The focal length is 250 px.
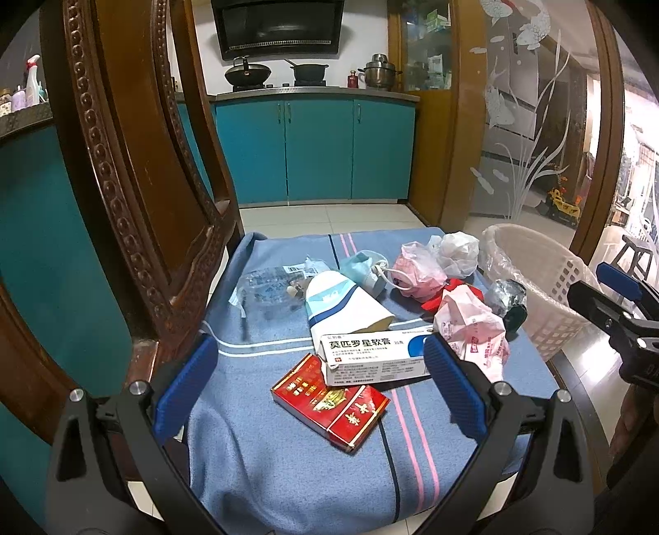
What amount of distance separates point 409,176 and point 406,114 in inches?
17.62

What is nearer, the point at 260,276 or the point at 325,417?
the point at 325,417

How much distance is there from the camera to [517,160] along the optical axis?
0.675m

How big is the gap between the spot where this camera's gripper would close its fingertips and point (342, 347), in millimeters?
96

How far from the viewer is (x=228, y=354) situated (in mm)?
254

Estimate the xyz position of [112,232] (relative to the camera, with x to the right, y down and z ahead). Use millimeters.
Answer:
(-136, -21, 124)

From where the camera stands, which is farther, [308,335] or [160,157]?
[308,335]

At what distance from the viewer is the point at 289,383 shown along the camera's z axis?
0.207 meters

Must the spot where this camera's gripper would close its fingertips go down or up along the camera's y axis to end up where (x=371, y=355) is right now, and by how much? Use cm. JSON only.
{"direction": "down", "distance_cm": 4.5}

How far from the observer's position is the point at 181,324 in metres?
0.184

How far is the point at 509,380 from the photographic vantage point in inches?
7.94

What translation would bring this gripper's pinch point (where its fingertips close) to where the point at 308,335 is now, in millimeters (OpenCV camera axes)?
(-13, 46, 151)

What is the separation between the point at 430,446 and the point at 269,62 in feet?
7.017

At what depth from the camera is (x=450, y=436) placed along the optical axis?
0.167 m

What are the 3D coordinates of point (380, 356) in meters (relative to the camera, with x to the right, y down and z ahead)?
(0.054, 0.081, 0.209)

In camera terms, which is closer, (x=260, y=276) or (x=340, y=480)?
(x=340, y=480)

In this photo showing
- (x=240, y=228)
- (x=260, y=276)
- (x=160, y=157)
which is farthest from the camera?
(x=240, y=228)

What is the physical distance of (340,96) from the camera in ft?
4.199

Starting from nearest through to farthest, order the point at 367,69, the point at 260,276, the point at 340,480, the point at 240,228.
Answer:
the point at 340,480
the point at 260,276
the point at 240,228
the point at 367,69

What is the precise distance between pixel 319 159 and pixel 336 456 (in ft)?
5.178

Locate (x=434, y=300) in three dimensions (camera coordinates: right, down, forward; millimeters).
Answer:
(140, 43, 284)

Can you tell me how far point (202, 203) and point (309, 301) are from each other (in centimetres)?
17.3

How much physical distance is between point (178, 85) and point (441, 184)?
1.985 meters

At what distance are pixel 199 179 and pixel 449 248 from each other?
34.6cm

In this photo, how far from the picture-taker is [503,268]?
0.963ft

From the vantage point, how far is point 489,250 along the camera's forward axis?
0.333m

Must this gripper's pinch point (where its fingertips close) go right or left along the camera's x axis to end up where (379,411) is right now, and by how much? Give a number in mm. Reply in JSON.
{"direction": "right", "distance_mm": 50}
